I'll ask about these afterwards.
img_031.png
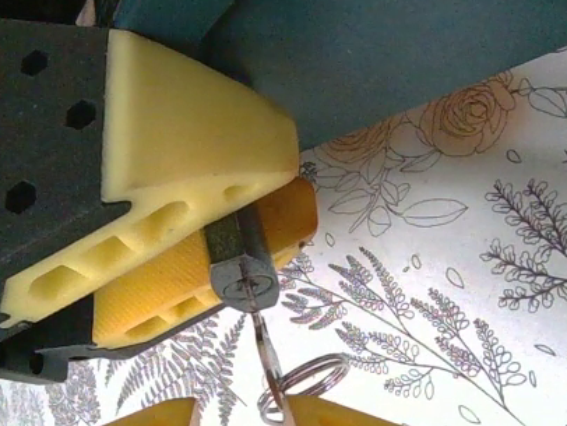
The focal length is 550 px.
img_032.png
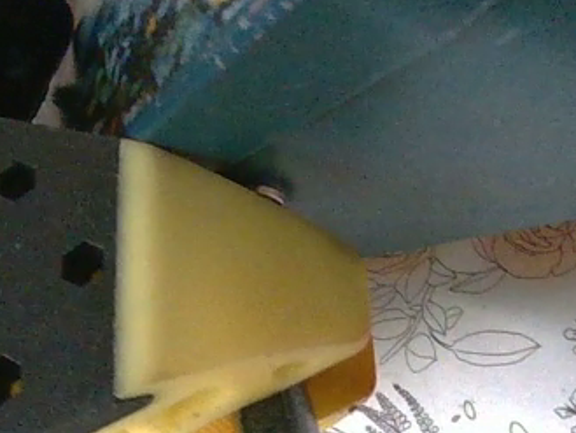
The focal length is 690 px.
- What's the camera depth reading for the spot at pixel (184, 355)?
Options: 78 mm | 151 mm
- 78 mm
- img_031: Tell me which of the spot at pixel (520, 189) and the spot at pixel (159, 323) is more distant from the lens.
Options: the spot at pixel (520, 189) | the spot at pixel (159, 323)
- the spot at pixel (520, 189)
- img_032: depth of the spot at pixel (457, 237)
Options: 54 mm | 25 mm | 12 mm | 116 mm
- 116 mm
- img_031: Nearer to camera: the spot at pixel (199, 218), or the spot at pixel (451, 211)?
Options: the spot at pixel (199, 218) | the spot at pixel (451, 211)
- the spot at pixel (199, 218)
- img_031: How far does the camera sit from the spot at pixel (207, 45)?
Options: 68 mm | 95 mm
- 95 mm
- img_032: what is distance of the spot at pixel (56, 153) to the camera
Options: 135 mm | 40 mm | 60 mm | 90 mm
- 90 mm
